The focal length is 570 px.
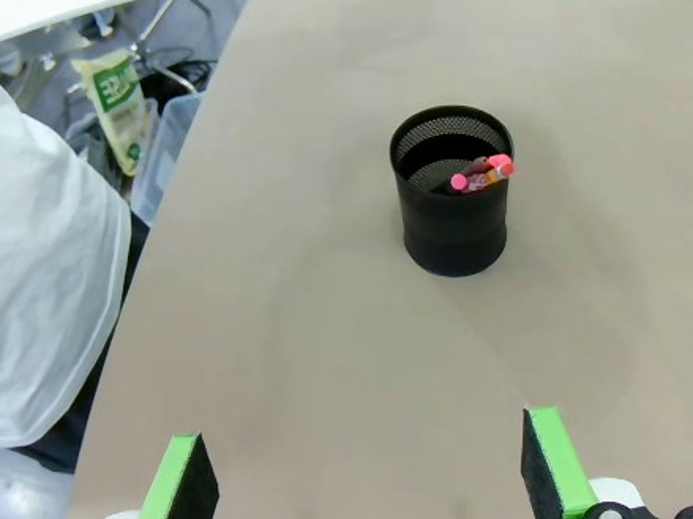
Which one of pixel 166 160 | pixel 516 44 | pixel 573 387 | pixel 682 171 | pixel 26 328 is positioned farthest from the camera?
pixel 166 160

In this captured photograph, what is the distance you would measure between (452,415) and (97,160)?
5.310ft

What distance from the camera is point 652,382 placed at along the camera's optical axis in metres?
0.356

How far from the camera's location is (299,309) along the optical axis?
442 millimetres

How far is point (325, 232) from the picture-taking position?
0.476m

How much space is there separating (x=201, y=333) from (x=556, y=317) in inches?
10.84

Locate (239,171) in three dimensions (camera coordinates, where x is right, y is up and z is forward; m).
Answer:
(-0.102, 0.084, 0.535)

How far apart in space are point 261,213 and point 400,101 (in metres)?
0.176

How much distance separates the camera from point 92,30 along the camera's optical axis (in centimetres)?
277.4

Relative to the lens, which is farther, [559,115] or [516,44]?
[516,44]

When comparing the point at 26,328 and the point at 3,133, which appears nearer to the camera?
the point at 3,133

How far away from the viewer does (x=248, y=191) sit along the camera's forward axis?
518 millimetres

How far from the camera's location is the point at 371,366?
1.333ft

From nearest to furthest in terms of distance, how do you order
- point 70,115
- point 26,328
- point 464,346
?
point 464,346 < point 26,328 < point 70,115

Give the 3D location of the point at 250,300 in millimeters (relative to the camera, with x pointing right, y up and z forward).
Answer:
(-78, -33, 455)

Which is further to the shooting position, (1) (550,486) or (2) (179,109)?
(2) (179,109)

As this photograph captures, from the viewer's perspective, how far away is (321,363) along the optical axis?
0.415 m

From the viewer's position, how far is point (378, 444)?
37.4cm

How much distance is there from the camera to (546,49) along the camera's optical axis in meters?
0.552

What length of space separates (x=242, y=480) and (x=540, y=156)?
36.1cm

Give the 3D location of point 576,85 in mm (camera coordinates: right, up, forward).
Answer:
(226, 173, 516)

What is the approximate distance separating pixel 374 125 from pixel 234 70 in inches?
7.84

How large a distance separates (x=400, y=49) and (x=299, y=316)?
323 mm
